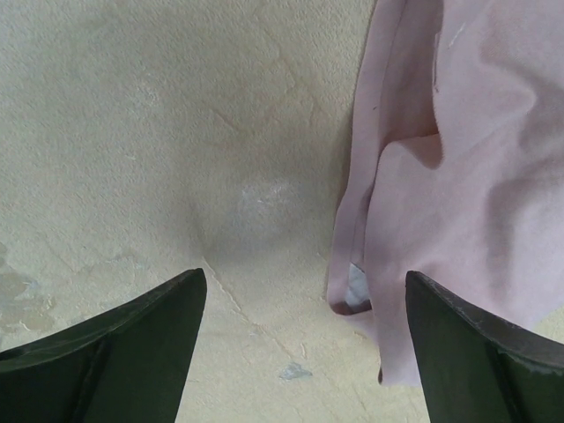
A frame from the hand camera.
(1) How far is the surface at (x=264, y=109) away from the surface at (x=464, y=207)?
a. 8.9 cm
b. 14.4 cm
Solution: a
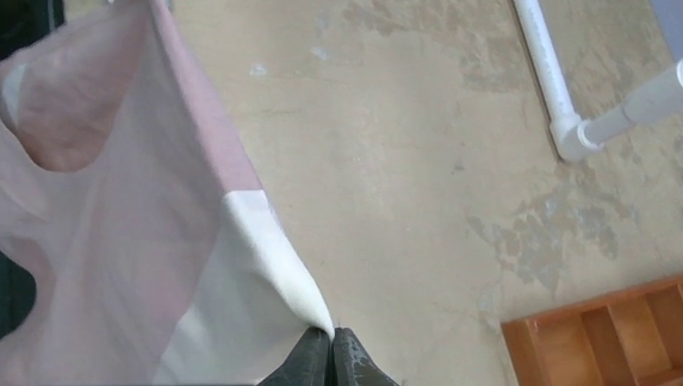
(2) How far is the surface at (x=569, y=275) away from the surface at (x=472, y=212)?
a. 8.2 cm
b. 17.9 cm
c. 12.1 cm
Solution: c
